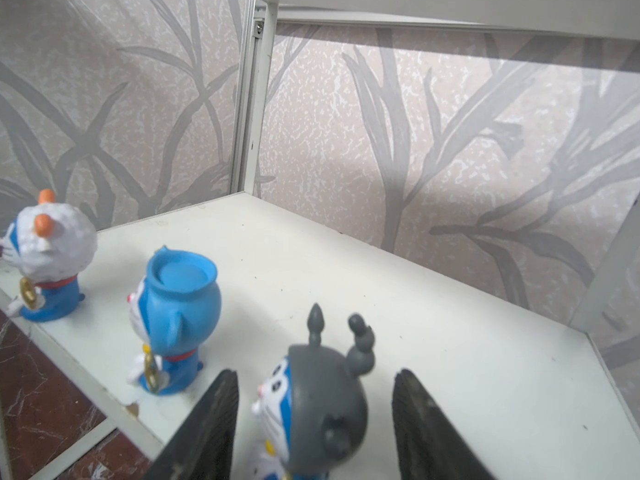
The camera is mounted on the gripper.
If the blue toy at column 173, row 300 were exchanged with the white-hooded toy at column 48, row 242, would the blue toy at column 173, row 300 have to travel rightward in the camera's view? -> No
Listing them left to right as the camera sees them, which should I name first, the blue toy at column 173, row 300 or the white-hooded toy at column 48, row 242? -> The white-hooded toy
